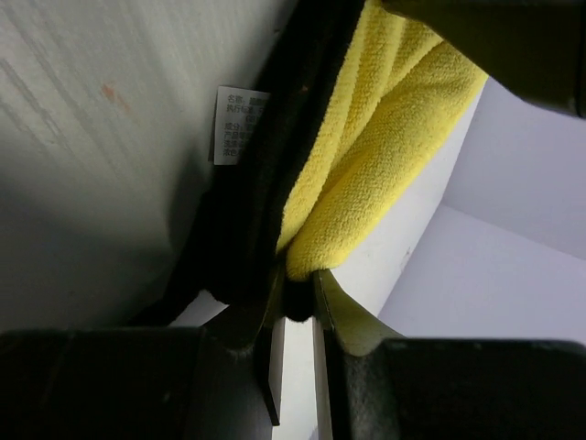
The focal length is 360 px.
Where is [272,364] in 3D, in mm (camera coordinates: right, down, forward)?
(-7, 35, 91)

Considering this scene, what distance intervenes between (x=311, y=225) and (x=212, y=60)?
0.065 metres

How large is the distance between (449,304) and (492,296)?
0.328 ft

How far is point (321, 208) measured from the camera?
5.16 inches

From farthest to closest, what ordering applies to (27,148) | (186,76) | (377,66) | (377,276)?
(377,276) > (377,66) > (186,76) > (27,148)

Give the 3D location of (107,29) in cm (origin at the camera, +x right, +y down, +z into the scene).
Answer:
(-3.2, -3.3, 6.0)

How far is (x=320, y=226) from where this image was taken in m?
0.128

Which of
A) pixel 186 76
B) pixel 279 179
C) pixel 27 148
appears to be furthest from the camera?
pixel 279 179

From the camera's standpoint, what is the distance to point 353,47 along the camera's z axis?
0.367 ft

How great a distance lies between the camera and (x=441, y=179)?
68.6cm

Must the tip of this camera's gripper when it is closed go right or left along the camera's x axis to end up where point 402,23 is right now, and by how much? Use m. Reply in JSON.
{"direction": "right", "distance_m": 0.037}

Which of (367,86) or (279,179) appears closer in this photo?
(279,179)

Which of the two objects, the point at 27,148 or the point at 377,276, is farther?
the point at 377,276

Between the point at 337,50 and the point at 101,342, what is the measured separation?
0.092 m

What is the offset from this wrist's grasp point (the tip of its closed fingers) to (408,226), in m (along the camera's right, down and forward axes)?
(0.164, -0.016, 0.390)

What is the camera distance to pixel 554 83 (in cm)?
6.5

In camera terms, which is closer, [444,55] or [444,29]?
[444,29]

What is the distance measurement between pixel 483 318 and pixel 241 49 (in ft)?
2.716

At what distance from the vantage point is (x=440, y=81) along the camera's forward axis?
0.455 feet

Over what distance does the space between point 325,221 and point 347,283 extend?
0.209m

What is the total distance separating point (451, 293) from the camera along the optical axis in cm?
80.5

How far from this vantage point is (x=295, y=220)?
0.405ft

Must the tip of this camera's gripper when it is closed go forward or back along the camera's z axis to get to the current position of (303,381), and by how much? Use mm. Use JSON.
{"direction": "forward", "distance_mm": 196}

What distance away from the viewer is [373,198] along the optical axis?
13.2 cm

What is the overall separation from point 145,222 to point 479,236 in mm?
933

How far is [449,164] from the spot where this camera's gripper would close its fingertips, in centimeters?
63.9

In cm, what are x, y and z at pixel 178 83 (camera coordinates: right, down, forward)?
(-2.6, -3.0, 7.7)
